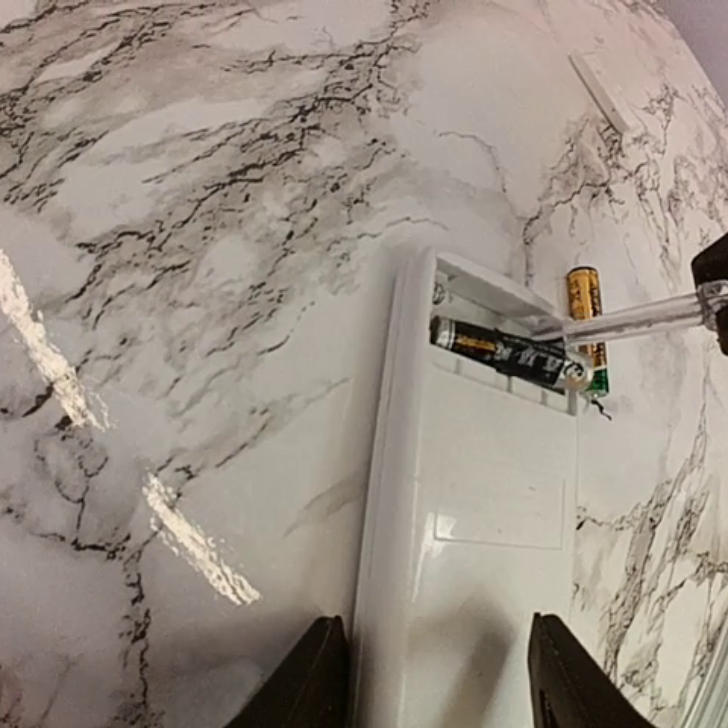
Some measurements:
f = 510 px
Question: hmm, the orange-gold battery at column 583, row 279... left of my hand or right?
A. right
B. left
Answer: A.

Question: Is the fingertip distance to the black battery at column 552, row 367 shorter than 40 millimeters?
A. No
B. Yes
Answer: A.

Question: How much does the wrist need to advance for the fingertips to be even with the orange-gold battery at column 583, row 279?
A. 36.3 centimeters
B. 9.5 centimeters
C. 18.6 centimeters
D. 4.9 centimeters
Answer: B.

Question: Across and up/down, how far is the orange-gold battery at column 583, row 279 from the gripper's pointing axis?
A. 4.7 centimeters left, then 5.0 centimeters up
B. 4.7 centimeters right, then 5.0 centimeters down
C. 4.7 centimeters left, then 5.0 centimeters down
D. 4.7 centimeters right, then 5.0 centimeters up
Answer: D.

